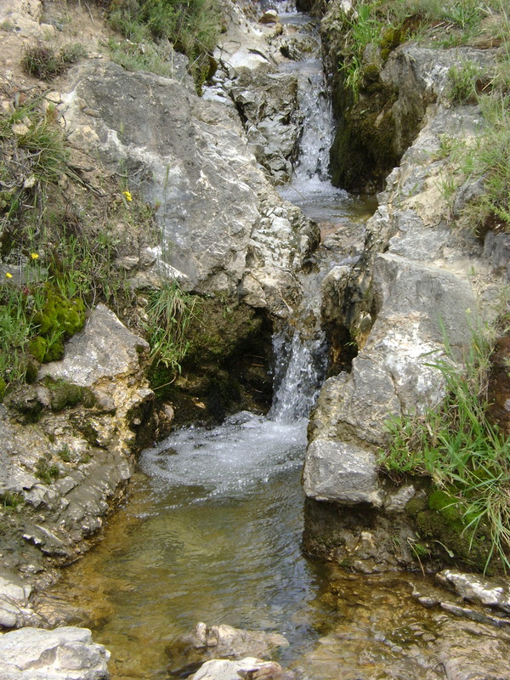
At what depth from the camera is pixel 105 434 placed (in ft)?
14.4

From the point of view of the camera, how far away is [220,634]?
9.45 feet

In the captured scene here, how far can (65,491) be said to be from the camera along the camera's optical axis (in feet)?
12.7

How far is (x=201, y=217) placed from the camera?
552 centimetres

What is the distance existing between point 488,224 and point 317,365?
2.04 metres

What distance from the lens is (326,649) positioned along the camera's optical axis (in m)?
2.81

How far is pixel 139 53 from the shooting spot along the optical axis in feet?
21.1

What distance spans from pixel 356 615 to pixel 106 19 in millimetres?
6557

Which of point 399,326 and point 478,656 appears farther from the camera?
point 399,326

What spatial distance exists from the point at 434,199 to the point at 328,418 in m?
2.07

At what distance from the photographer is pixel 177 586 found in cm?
342

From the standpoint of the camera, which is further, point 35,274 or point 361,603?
point 35,274

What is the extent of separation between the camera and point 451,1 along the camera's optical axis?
6445 mm

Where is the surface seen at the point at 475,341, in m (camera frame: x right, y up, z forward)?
(1.33, -0.01, 3.60)

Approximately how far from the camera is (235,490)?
14.5 feet

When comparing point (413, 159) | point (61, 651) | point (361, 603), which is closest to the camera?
point (61, 651)

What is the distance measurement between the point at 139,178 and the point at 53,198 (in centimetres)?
86

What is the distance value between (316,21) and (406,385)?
8.92 m

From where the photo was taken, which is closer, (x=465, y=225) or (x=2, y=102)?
(x=465, y=225)

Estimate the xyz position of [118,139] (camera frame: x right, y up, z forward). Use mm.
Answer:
(-1259, 1847, 5504)

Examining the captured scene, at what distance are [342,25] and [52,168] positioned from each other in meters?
5.46

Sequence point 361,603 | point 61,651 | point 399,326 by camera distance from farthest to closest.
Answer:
point 399,326 → point 361,603 → point 61,651

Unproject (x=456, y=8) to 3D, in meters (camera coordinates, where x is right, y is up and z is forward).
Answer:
(2.14, 3.51, 6.31)
